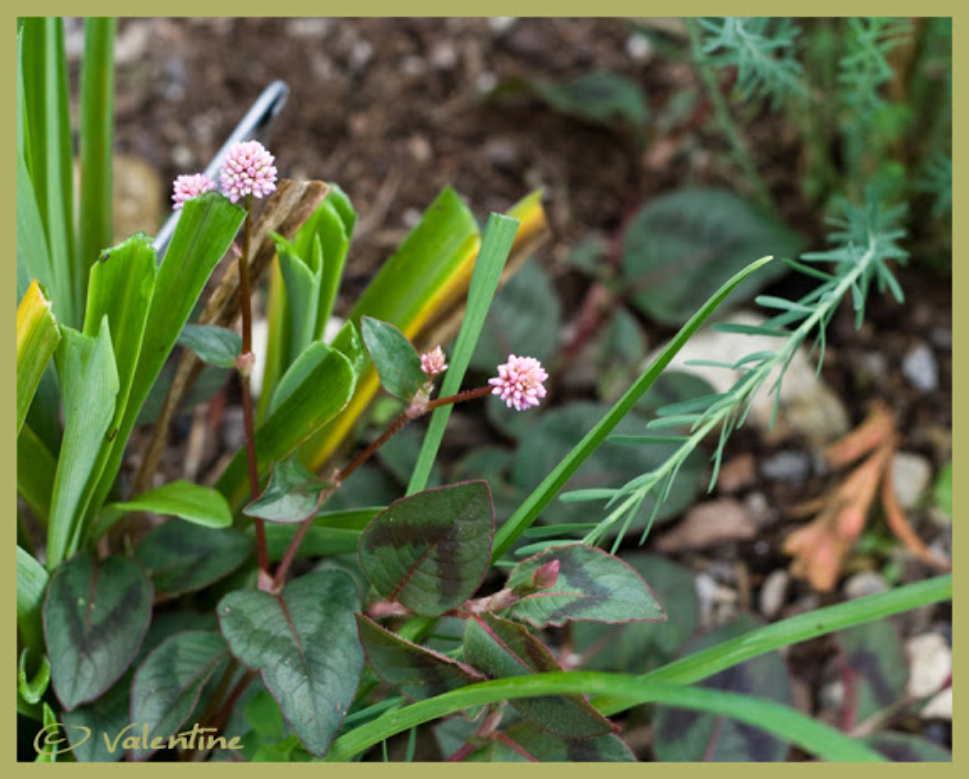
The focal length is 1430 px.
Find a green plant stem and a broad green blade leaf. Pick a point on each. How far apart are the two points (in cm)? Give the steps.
Green plant stem: pixel (246, 391), depth ≈ 32.2 cm
Broad green blade leaf: pixel (174, 303), depth ≈ 31.8 cm
Gap in the image plane ≈ 2.5 cm
Depth gap = 32.2 - 31.8 = 0.4 cm
Straight-line distance = √(gap in the image plane² + depth gap²) = √(2.5² + 0.4²) = 2.5 cm
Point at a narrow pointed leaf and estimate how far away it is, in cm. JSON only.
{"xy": [81, 433], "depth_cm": 30.8}
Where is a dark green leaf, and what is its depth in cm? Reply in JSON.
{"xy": [301, 650], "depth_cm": 31.6}
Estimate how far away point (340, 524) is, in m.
0.35
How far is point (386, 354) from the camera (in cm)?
30.8
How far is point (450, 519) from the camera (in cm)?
30.8
